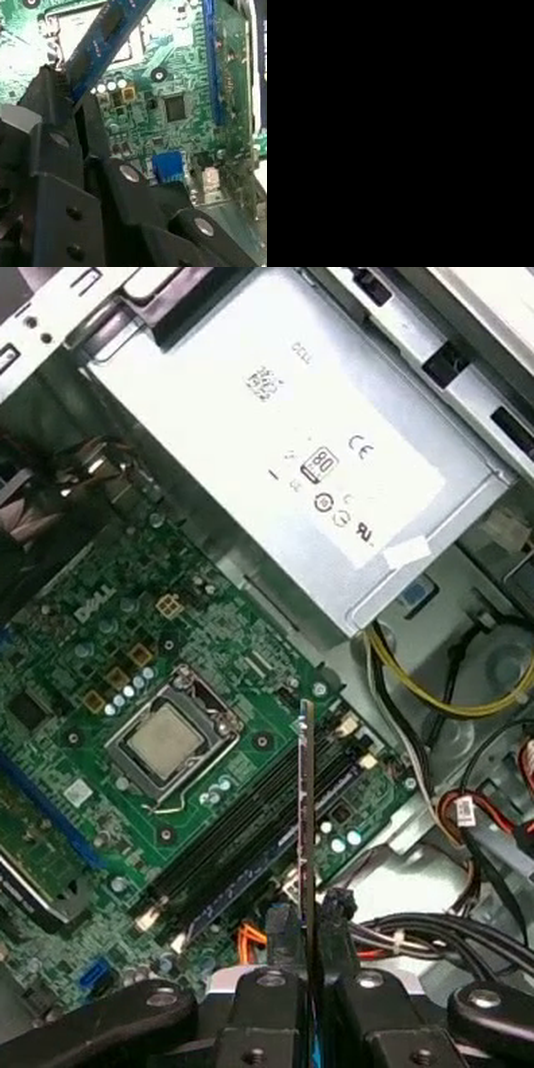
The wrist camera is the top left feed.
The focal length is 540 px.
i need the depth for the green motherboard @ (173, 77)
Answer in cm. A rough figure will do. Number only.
40
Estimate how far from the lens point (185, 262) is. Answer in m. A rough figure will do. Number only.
0.10
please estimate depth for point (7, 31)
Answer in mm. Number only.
354
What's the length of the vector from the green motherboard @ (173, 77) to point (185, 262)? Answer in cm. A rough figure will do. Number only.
31
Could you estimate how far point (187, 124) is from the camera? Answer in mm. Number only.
418
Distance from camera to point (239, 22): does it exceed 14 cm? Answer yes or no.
Yes.
